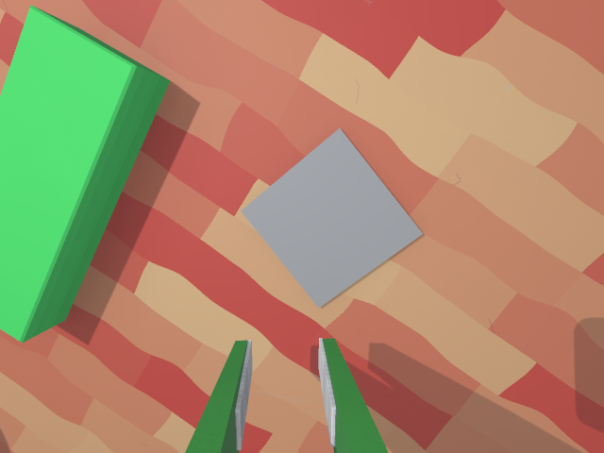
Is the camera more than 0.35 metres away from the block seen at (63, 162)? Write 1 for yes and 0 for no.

0

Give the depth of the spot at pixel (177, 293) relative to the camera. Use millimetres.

175

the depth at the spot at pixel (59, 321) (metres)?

0.181

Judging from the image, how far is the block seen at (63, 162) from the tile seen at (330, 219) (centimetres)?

10.7

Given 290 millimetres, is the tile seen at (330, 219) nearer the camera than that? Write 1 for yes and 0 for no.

1

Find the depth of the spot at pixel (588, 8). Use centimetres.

13.2

